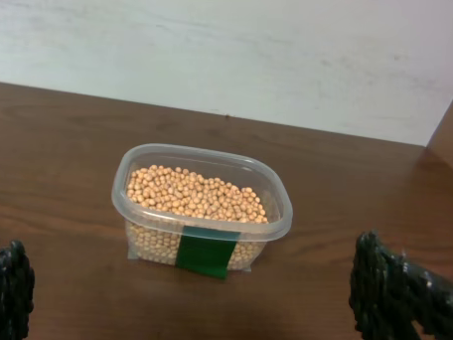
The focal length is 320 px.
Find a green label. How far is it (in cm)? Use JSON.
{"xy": [206, 245], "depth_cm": 26.7}
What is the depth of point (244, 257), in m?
0.285
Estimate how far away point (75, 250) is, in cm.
29.8
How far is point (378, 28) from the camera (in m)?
0.536
